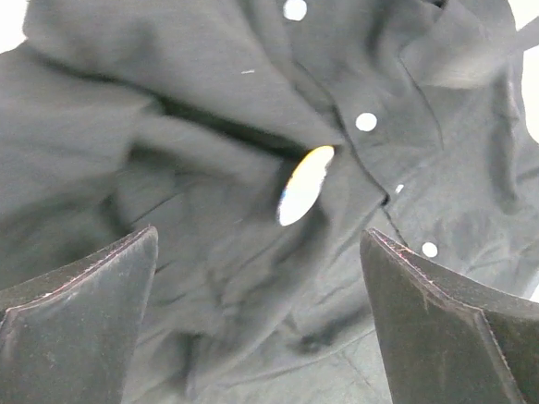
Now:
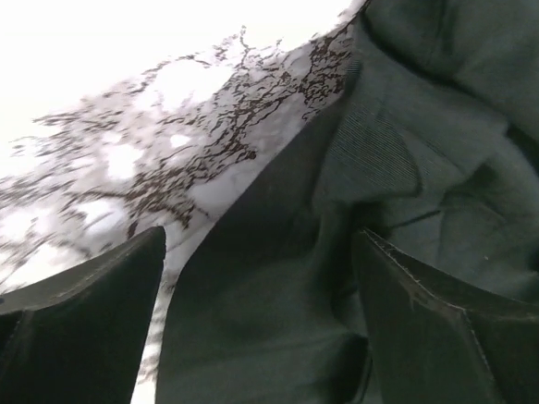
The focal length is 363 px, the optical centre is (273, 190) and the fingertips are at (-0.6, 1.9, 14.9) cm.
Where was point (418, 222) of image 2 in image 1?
[156, 210]
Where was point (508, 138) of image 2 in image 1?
[166, 115]
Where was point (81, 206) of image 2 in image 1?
out of view
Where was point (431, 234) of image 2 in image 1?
[177, 216]
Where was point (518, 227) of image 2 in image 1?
[237, 189]
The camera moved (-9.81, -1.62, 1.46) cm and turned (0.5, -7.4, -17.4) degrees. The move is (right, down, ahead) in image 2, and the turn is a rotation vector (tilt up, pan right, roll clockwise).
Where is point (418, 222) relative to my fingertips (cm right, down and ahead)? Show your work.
Same point in image 1: (156, 210)
Lens distortion: small
Corrected for the turn = (156, 210) rotated by (-0.5, 7.4, 17.4) degrees = (204, 185)
Disparity in x = 204 - 418 = -214 px
Pixels from centre = 204 - 273 = -69 px
Depth = (focal length * move right - pixels from centre * move ahead) / disparity = (363 * (-9.81) - (-69) * 1.46) / (-214) = (-3561.03 - (-100.74)) / (-214) = -3460.29 / (-214) = 16.2 cm
Right of the camera = (x - centre x) * depth / focal length = (418 - 273) * 16.2 / 363 = 6.5 cm
Down from the camera = (y - centre y) * depth / focal length = (222 - 190) * 16.2 / 363 = 1.4 cm
From the fingertips = (right, down, depth) - fingertips = (6.5, 1.4, 16.2) - (-0.6, 1.9, 14.9) = (7.1, -0.5, 1.3) cm
Between the fingers? no
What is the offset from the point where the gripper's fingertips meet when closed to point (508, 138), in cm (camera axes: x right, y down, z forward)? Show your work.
Same point in image 1: (166, 115)
Lens distortion: small
Corrected for the turn = (166, 115) rotated by (-0.5, 7.4, 17.4) degrees = (241, 99)
Disparity in x = 241 - 508 = -267 px
Pixels from centre = 241 - 273 = -32 px
Depth = (focal length * move right - pixels from centre * move ahead) / disparity = (363 * (-9.81) - (-32) * 1.46) / (-267) = (-3561.03 - (-46.72)) / (-267) = -3514.31 / (-267) = 13.2 cm
Right of the camera = (x - centre x) * depth / focal length = (508 - 273) * 13.2 / 363 = 8.5 cm
Down from the camera = (y - centre y) * depth / focal length = (138 - 190) * 13.2 / 363 = -1.9 cm
From the fingertips = (right, down, depth) - fingertips = (8.5, -1.9, 13.2) - (-0.6, 1.9, 14.9) = (9.1, -3.8, -1.7) cm
Between the fingers? no
